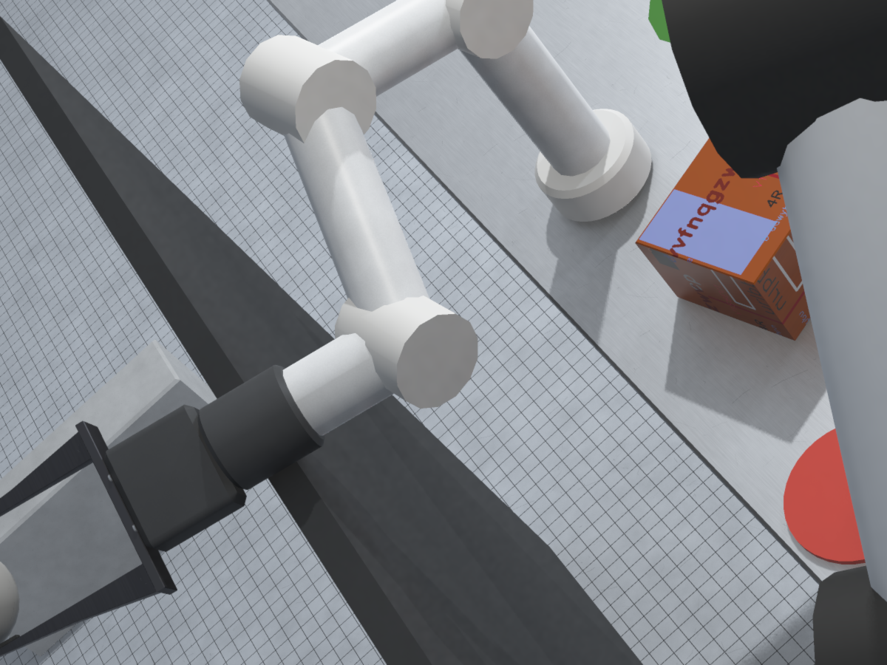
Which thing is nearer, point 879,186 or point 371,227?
point 879,186

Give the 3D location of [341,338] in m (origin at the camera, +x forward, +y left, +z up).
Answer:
(1.099, 0.059, -0.003)

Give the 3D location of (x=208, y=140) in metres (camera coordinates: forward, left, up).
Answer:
(3.113, 0.384, 0.315)

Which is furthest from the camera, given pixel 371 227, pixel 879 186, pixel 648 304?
pixel 648 304

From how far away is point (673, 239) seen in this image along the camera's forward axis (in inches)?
45.94

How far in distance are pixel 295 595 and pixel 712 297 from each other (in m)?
1.36

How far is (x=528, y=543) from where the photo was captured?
204.4 cm

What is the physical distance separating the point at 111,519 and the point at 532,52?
4.916 ft

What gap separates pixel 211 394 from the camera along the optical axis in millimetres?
2608

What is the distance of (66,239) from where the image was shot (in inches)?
124.91

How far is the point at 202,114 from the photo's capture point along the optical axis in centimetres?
316.4

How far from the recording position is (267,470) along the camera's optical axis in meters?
1.10

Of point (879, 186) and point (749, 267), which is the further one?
point (749, 267)

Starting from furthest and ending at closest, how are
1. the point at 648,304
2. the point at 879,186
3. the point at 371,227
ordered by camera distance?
1. the point at 648,304
2. the point at 371,227
3. the point at 879,186

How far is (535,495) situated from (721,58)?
5.533ft

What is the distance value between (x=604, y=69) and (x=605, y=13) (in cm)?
5.8

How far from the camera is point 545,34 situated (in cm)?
144.5

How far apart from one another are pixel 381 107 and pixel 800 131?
0.85 metres

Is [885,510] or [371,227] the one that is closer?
[885,510]

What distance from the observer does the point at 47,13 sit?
363.1 cm

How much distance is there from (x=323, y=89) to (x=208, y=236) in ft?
1.90

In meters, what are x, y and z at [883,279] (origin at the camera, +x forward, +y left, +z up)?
(0.667, -0.154, 0.019)

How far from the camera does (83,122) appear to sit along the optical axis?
153.1 centimetres
